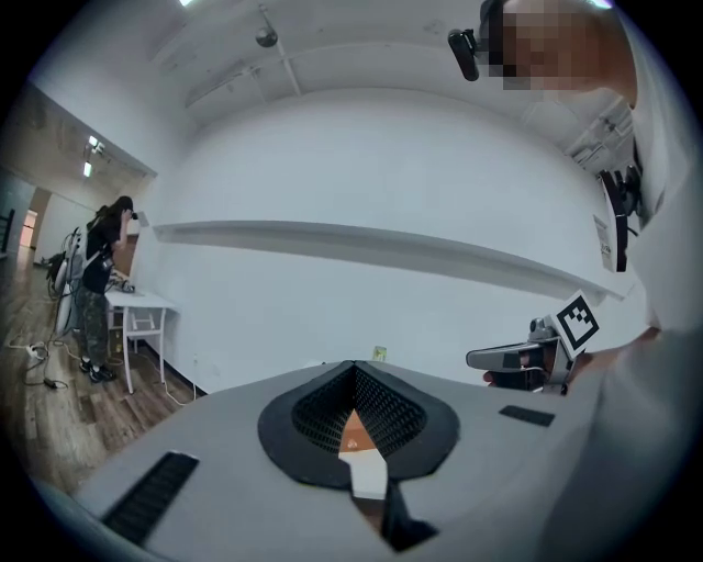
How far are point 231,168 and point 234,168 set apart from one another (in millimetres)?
47

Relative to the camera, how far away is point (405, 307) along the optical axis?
922 mm

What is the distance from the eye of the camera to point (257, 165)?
1012mm

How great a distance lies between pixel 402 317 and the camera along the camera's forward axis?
916 mm

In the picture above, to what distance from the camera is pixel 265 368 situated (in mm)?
963

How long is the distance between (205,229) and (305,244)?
41.17 inches

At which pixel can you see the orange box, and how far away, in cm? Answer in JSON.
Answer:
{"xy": [352, 431], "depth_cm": 27.9}

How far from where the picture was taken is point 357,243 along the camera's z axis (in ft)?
3.305

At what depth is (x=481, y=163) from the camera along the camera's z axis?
0.823 m

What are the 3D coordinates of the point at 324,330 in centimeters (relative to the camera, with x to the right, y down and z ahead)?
(-17.2, 29.6, 95.5)

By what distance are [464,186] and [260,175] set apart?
53.73 inches

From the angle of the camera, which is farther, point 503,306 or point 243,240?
point 243,240

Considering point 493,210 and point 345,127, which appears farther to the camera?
point 345,127

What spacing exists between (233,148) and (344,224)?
145.2 cm

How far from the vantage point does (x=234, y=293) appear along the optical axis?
1.060m

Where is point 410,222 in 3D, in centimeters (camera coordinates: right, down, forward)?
(29.8, -31.1, 81.9)

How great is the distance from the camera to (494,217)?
2.523 ft

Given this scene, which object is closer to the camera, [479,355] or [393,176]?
[479,355]
